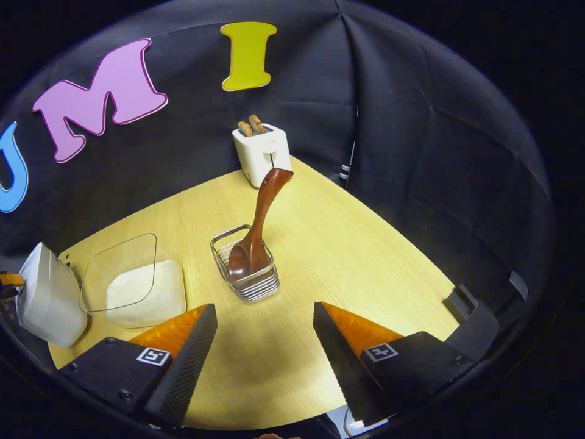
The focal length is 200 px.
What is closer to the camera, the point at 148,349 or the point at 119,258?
the point at 148,349

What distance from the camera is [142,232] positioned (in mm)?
447

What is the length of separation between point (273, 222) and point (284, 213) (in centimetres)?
3.8

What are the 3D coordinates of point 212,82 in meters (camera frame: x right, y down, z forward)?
(-0.190, -0.430, 0.373)

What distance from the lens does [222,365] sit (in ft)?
0.67

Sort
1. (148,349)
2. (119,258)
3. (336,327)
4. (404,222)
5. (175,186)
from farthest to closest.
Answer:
(404,222) → (175,186) → (119,258) → (336,327) → (148,349)

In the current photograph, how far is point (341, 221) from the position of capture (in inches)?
16.82

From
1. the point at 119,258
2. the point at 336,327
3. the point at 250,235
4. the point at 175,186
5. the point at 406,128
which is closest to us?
the point at 336,327

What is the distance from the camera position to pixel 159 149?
429mm

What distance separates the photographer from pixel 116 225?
0.48 metres

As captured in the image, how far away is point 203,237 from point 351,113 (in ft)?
2.22

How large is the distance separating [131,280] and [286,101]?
73.1cm

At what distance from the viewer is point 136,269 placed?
31.5 cm

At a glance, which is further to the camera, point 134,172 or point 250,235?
point 134,172

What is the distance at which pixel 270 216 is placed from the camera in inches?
18.01

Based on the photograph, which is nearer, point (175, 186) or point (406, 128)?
point (406, 128)

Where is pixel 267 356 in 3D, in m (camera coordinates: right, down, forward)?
(-0.026, 0.230, 0.222)

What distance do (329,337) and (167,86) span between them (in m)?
0.59

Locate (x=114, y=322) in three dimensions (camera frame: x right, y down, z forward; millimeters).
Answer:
(-314, 219, 194)

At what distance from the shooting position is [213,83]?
0.38 meters

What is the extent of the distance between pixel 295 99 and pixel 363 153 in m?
0.31

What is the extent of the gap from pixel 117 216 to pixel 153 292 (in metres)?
0.49

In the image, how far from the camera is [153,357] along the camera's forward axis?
0.05 metres
